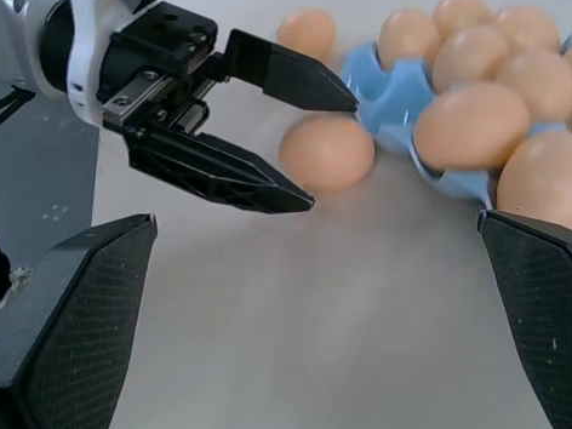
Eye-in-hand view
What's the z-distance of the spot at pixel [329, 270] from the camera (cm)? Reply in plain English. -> Depth: 22.6 centimeters.
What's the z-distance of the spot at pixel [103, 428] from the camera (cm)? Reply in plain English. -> Depth: 7.6 centimeters.
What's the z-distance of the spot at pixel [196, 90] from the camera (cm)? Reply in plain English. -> Depth: 23.1 centimeters.
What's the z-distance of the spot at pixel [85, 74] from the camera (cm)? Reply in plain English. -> Depth: 20.0 centimeters.
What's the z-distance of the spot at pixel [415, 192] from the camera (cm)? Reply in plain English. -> Depth: 25.5 centimeters.
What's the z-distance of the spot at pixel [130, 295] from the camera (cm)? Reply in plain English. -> Depth: 8.9 centimeters.
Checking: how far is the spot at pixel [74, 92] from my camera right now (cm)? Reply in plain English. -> The camera is 20.7 centimeters from the spot at pixel [74, 92].
